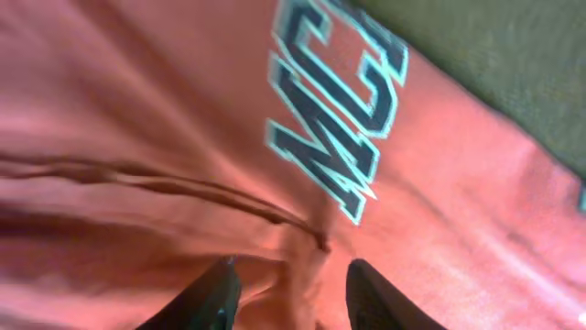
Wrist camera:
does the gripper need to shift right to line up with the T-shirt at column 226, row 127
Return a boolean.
False
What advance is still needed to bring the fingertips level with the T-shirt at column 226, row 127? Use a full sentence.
The approach-axis offset between the TCP and the T-shirt at column 226, row 127 is 3.3 cm.
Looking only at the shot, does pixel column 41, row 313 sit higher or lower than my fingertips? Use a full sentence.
In the shot, pixel column 41, row 313 appears lower than the fingertips.
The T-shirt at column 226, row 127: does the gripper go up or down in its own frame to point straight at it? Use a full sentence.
For pointing at the T-shirt at column 226, row 127, the required vertical shift in the gripper's own frame is up.
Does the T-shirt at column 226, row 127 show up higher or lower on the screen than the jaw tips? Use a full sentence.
In the image, the T-shirt at column 226, row 127 appears higher than the jaw tips.
